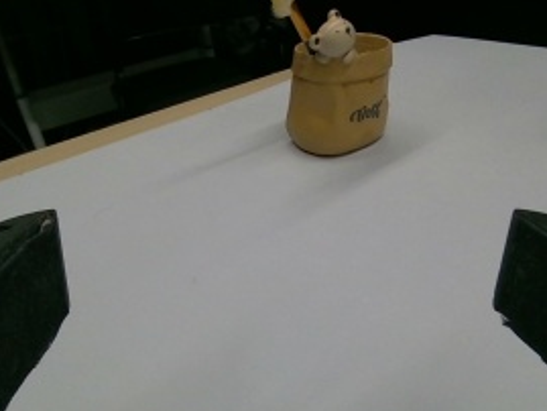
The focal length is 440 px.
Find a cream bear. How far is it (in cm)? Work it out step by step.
Pixel: (332, 41)
Edge pixels: (319, 29), (355, 55)
Apparent size = sqrt((355 - 319)**2 + (55 - 29)**2) = 44 px
Real size ~ 3.2 cm
Depth = focal length * real size / apparent size = 440 * 3.2 / 44 = 32.0 cm
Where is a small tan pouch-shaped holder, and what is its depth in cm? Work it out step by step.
Pixel: (338, 96)
Edge pixels: (291, 90), (386, 97)
Apparent size = sqrt((386 - 291)**2 + (97 - 90)**2) = 95 px
Real size ~ 7.5 cm
Depth = focal length * real size / apparent size = 440 * 7.5 / 95 = 34.7 cm
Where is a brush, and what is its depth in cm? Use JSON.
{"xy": [283, 5], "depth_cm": 27.7}
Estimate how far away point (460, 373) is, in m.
0.18
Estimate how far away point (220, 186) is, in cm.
33.4
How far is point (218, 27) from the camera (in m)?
1.77
